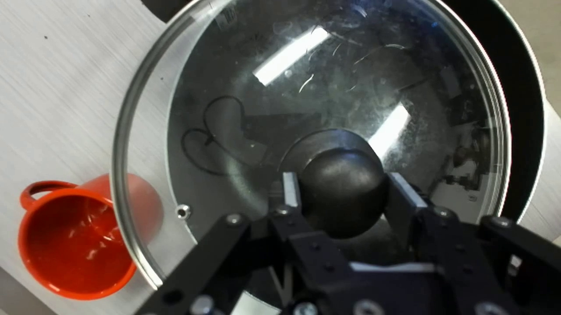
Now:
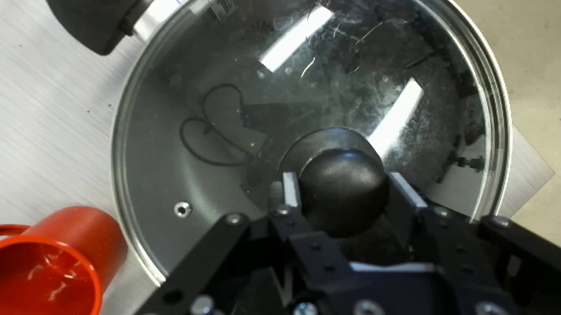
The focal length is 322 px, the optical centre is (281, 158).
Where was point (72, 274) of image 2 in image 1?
[111, 237]
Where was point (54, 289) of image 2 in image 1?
[93, 249]
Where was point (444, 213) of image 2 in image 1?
on the gripper
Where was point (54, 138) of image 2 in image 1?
[108, 105]
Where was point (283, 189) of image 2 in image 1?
moved
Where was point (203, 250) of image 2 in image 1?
on the gripper
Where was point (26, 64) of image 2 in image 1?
[91, 33]
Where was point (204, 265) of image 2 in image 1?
on the gripper
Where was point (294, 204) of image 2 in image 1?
moved
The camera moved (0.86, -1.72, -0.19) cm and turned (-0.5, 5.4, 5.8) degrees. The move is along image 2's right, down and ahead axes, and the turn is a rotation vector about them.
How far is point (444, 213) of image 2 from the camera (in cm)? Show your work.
In image 1: it moves with the camera, so can't triangulate
Estimated depth ~ 12.6 cm
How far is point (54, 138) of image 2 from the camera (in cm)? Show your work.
In image 1: (108, 105)
Lens distortion: small
Corrected for the turn = (108, 105) rotated by (0.5, -5.4, -5.8) degrees = (61, 119)
Disparity in y = 119 - 138 = -19 px
Pixels from centre = 119 - 158 = -39 px
Depth = (focal length * move down - pixels from centre * move ahead) / disparity = (322 * (-1.72) - (-39) * (-0.19)) / (-19) = (-553.84 - 7.41) / (-19) = -561.25 / (-19) = 29.5 cm
